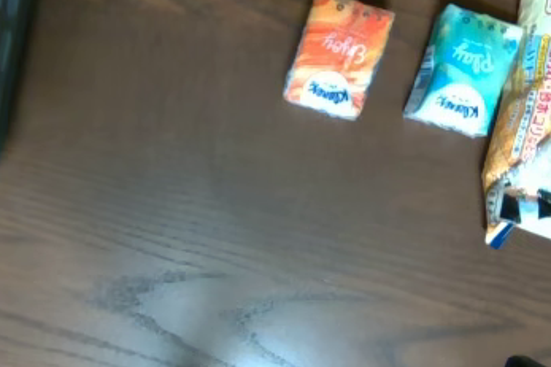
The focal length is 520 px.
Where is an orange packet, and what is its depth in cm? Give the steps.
Location: (348, 27)
Endpoints: (320, 110), (356, 1)
Size in the image = √((356 − 320)² + (110 − 1)²) = 115 px
Real size ≈ 7.2 cm
Depth = focal length × real size ÷ size in the image = 520 × 7.2 ÷ 115 = 32.6 cm
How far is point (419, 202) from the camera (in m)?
0.373
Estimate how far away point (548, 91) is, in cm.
32.1
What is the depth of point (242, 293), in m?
0.388
